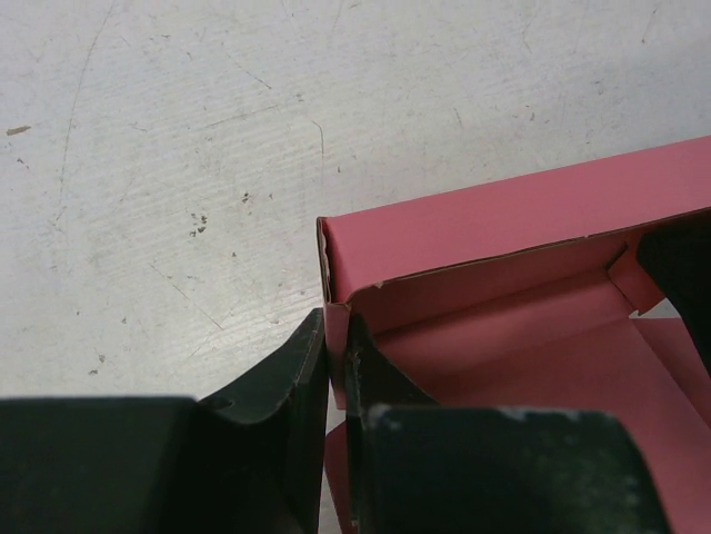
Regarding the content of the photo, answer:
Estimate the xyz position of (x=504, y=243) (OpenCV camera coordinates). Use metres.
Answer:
(0.035, -0.007, 0.101)

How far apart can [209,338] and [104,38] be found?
17.1 cm

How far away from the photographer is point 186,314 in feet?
0.657

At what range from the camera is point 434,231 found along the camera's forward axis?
0.102m

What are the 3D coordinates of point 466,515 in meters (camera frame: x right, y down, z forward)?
(0.007, 0.016, 0.028)

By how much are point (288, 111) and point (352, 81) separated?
36mm

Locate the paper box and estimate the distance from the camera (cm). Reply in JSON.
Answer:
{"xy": [506, 217], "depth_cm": 10.6}

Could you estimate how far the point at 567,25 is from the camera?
0.220m

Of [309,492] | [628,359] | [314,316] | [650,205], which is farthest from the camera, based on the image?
[628,359]

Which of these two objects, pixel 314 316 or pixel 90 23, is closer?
pixel 314 316

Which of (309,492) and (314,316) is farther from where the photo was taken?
(314,316)

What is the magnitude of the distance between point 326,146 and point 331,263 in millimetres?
126

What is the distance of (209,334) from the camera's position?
198 millimetres

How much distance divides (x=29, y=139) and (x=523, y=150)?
0.811 ft

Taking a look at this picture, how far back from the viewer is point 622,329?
0.568ft

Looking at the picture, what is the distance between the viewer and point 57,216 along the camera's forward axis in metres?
0.212

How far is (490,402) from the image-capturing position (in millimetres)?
162

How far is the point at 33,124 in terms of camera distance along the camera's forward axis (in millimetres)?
221
